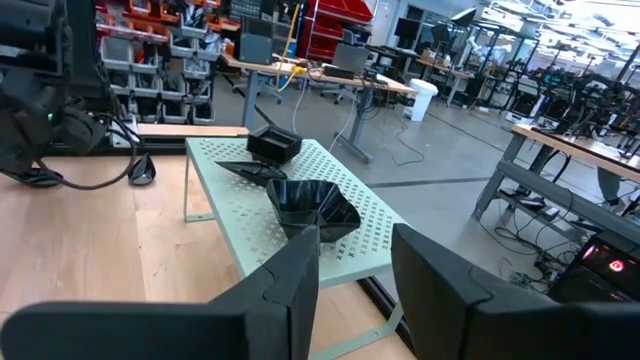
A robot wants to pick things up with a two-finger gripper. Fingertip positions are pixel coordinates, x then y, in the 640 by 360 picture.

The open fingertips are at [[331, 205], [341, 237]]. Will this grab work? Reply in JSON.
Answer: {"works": false, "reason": "too_narrow"}

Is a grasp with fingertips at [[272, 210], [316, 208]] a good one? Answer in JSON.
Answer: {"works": false, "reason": "too_narrow"}

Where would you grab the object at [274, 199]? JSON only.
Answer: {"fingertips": [[259, 225], [307, 223]]}

